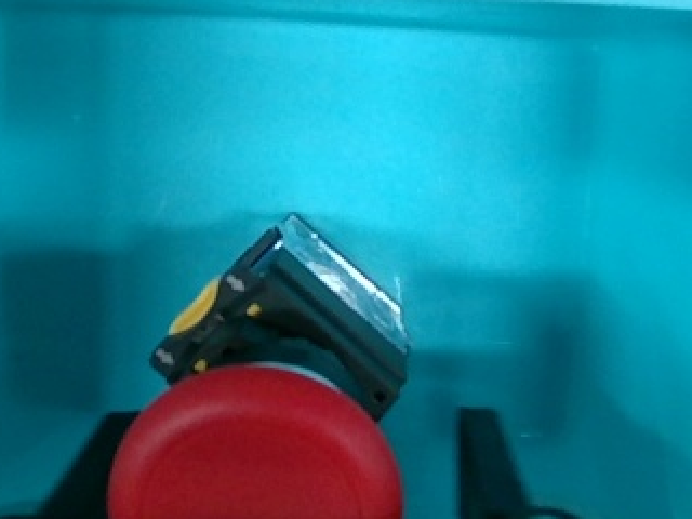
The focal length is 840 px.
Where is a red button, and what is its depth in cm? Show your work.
Location: (254, 487)
Edge pixels: (109, 503), (401, 503)
Size in pixels = 401 - 109 = 292 px
Physical size: about 3.7 cm
Depth = focal length * physical size / size in pixels = 840 * 3.7 / 292 = 10.6 cm
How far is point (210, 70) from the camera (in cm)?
17.6
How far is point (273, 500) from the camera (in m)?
0.106
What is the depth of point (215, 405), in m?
0.104
